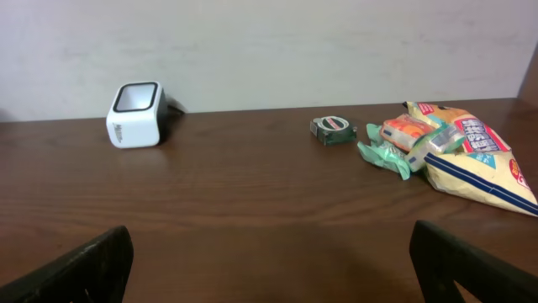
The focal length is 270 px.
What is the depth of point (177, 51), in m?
0.54
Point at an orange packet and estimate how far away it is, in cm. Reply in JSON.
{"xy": [406, 130], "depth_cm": 39.8}
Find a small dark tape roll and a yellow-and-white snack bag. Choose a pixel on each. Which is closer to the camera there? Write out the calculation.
Small dark tape roll: at (334, 129), depth ≈ 47.8 cm
Yellow-and-white snack bag: at (471, 160), depth ≈ 33.7 cm
Depths: 33.7 < 47.8
Answer: yellow-and-white snack bag
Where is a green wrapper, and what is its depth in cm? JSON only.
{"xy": [382, 157], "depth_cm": 40.5}
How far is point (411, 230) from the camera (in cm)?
31.0
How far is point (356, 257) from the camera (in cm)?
28.4
